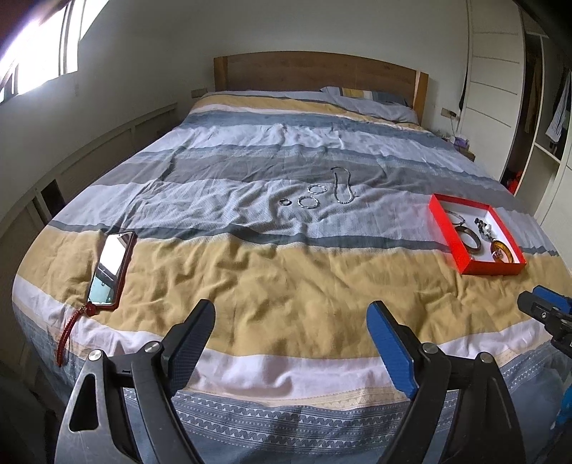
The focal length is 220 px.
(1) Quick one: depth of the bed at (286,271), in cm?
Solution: about 28.9 cm
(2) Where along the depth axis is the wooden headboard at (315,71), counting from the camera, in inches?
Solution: about 54.8 in
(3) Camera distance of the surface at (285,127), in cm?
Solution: about 86.9 cm
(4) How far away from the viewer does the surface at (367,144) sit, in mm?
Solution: about 765 mm
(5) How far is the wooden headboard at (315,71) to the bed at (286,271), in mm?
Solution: about 1823 mm
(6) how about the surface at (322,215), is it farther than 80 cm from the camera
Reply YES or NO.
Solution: NO
